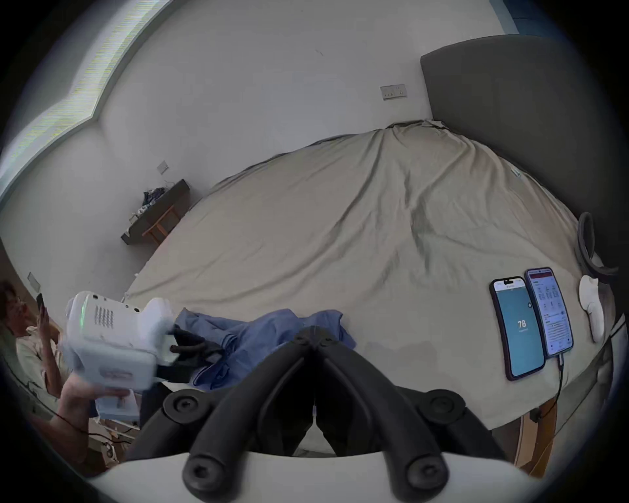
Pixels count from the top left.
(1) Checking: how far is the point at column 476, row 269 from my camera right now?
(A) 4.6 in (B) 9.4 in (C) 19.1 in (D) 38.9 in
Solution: B
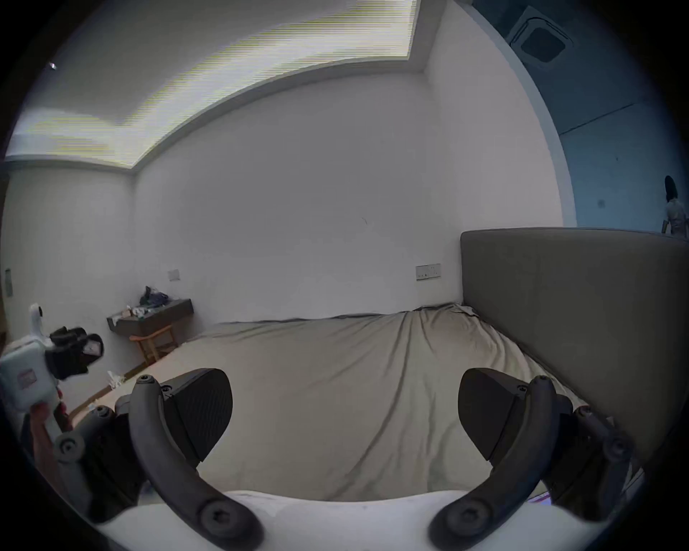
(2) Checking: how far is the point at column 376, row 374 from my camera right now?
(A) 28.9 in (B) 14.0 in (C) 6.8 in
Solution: A
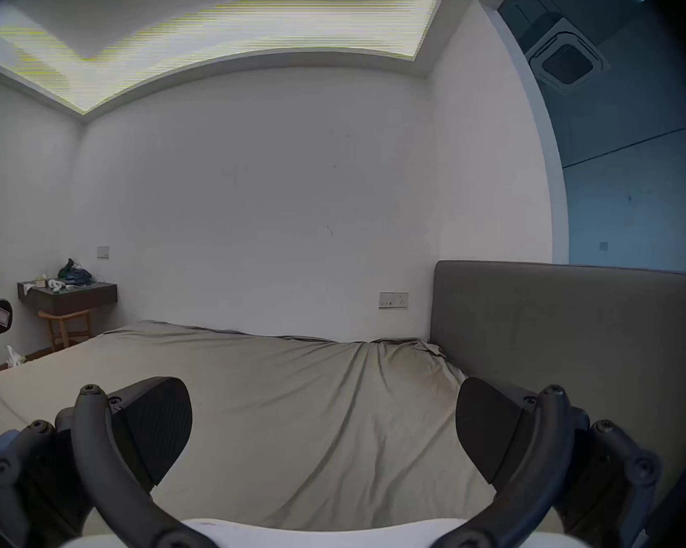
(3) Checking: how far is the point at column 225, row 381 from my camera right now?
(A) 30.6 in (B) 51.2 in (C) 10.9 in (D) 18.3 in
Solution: A
